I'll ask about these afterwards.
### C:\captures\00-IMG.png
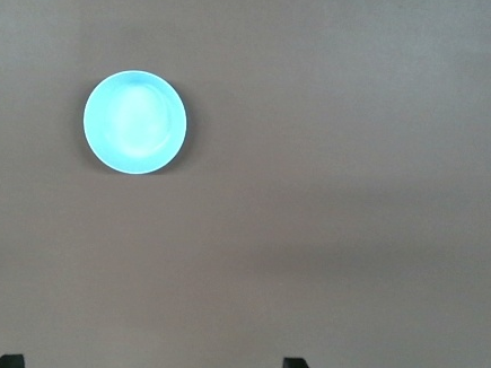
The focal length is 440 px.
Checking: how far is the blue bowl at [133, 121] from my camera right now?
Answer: About 55.1 cm.
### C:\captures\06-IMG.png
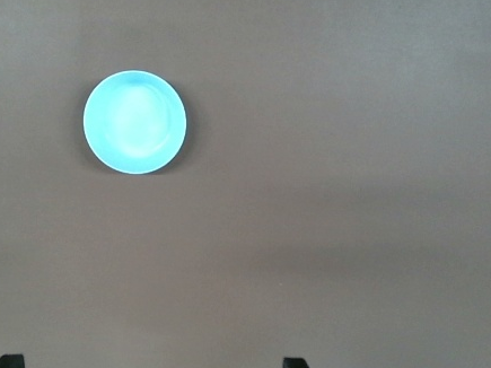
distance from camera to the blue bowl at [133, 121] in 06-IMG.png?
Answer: About 55.2 cm.
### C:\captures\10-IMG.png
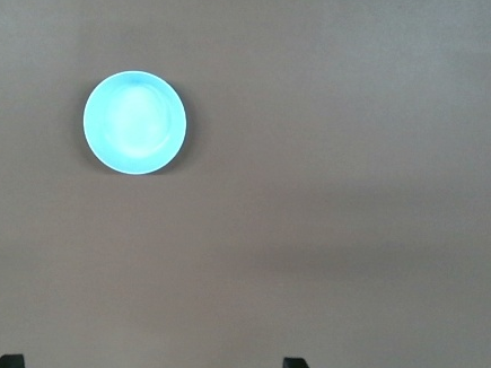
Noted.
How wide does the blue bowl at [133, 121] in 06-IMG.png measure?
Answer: About 12.4 cm.
